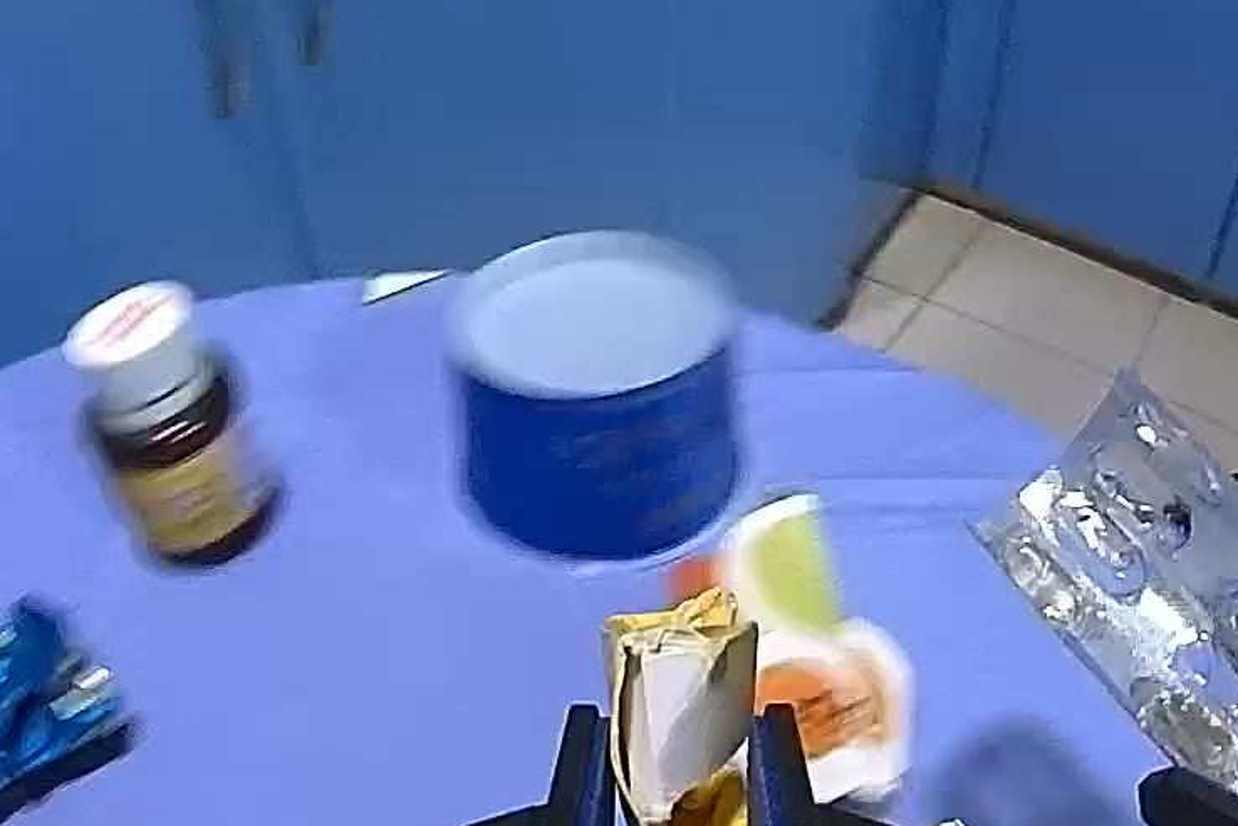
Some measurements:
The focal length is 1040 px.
> Suppose the image is a map with north at the bottom. Is the brown bottle at <175, 430> north of the orange-and-white sachet at <837, 665>?
no
> From the viewpoint of someone looking back toward the camera, is the orange-and-white sachet at <837, 665> right of the brown bottle at <175, 430>?
no
> If a laser pointer's dot moved from the brown bottle at <175, 430> to the orange-and-white sachet at <837, 665> on a screen displaying this picture, would it travel right or left?
right
